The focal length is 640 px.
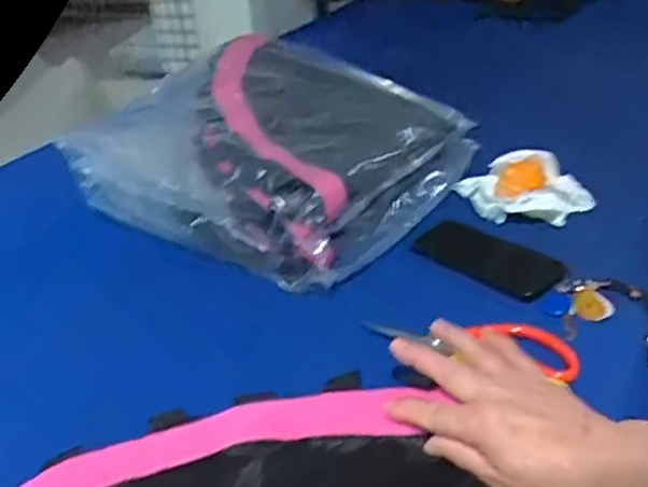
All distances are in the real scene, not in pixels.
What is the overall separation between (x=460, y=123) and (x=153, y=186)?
442mm

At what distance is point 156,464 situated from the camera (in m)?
0.503

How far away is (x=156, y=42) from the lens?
2339 millimetres

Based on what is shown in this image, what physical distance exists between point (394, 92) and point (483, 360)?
534 millimetres

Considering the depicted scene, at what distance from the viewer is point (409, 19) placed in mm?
1306

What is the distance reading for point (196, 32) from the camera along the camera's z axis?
209.2 centimetres

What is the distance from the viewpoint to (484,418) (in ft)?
1.471

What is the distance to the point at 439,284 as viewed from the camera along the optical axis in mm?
700

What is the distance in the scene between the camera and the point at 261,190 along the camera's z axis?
0.707m

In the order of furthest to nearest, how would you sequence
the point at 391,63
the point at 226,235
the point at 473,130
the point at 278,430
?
1. the point at 391,63
2. the point at 473,130
3. the point at 226,235
4. the point at 278,430

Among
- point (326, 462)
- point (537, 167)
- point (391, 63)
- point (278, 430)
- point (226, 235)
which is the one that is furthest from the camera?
point (391, 63)

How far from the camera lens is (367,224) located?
0.733 meters

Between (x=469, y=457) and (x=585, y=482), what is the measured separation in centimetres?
8.1

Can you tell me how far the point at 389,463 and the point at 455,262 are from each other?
0.314m

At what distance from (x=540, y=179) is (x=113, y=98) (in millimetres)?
1657

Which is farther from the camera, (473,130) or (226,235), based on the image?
(473,130)

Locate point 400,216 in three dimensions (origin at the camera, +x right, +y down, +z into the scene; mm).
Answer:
(95, -34, 788)

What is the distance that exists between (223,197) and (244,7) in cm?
138.3

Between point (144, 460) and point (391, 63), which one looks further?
point (391, 63)

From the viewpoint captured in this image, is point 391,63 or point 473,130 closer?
point 473,130

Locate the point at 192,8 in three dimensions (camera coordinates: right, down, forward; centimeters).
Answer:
(-41.8, -74.6, 202.4)

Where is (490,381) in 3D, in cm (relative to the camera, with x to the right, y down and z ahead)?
(12.4, 10.3, 47.4)

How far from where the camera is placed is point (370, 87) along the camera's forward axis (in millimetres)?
936
